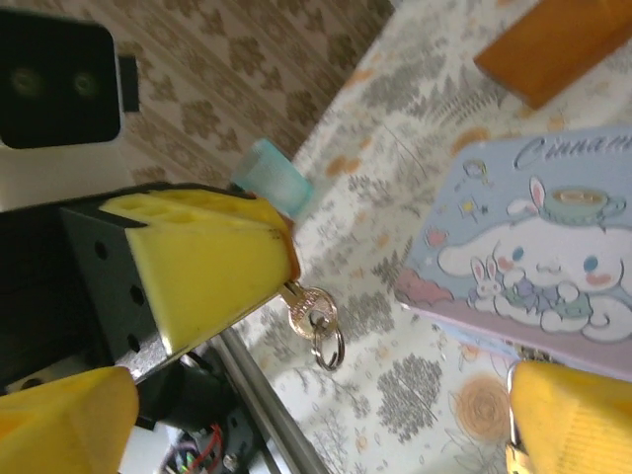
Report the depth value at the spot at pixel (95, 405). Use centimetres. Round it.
8 cm
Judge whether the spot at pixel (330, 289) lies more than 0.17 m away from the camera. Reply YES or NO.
YES
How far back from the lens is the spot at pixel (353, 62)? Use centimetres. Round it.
78 cm
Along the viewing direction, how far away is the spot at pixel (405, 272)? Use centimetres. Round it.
26 cm
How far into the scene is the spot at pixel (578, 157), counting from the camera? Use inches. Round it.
8 in
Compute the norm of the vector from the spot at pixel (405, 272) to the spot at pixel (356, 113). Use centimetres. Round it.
41 cm
